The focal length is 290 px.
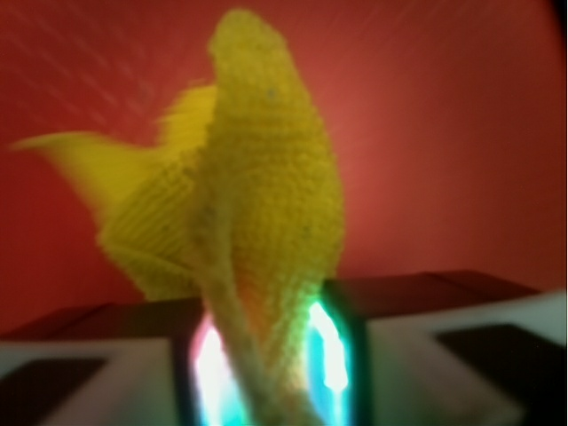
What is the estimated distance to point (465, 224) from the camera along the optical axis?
0.100 m

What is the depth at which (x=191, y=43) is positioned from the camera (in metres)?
0.087

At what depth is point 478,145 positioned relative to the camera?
9.8 cm

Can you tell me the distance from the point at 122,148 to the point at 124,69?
0.98 inches

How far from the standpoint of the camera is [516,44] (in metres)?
0.095

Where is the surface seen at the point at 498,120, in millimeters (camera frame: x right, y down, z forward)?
(81, -34, 97)

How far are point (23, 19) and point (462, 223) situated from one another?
0.534ft

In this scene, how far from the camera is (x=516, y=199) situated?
10.1 centimetres

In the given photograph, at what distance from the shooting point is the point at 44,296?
9.0 centimetres

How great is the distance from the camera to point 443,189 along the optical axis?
0.098 m

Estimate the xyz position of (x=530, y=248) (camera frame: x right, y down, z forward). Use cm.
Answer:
(9.9, 1.2, 10.3)

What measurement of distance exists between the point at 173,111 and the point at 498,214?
11.6 centimetres

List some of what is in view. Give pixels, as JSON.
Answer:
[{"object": "yellow cloth", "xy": [258, 195]}]

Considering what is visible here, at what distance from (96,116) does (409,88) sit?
0.100 m

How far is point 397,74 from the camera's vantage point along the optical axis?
9.3 centimetres
